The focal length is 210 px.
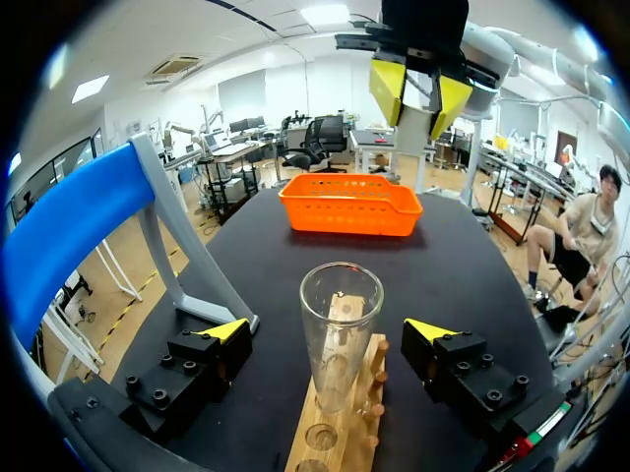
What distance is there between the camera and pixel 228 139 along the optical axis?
6.299 feet

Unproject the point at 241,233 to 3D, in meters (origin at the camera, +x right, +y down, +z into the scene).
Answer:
(-0.195, -0.029, 0.461)

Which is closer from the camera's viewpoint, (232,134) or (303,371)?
(303,371)

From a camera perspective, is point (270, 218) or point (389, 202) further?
point (270, 218)

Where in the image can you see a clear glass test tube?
(340, 329)

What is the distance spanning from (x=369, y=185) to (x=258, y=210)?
0.30m

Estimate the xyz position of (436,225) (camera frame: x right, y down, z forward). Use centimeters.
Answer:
(27.1, -5.0, 45.8)

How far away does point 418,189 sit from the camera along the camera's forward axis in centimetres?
174.7

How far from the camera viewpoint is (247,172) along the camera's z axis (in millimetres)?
2463

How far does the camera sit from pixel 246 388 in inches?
7.54

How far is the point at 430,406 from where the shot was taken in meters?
0.16

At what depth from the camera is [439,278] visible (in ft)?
1.05

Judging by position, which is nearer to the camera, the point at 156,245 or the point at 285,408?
the point at 285,408

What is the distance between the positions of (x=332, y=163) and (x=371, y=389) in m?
3.92

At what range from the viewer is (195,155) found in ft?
7.99

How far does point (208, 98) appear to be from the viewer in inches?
162.08

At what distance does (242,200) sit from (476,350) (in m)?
2.63

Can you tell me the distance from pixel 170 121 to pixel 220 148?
2.942 ft
